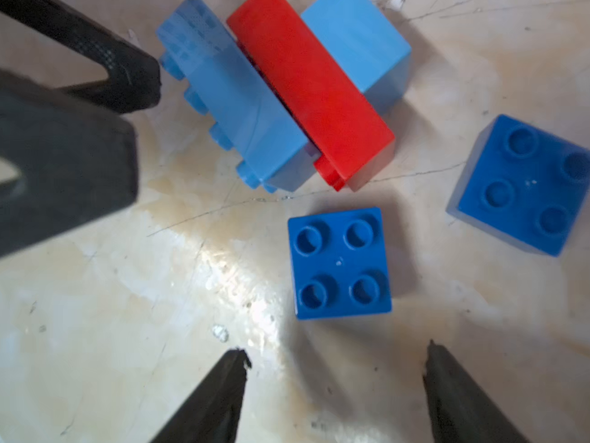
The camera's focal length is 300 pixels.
Q1. To get to the long red plastic brick at pixel <330, 108>, does the small dark-blue square studded brick at pixel <336, 242> need to travel up or down in the frame?
A1. up

Q2. gripper needs to line up with the long light-blue studded plastic brick at pixel <254, 127> — move left or right?
A2. left

Q3. Suppose the gripper extends 18 mm forward. Do the fingertips end up short of the point level with the long red plastic brick at pixel <330, 108>?
A3. yes

Q4. Taking the small dark-blue square studded brick at pixel <336, 242> as the starting point, is the long light-blue studded plastic brick at pixel <254, 127> up or down in the frame?
A4. up

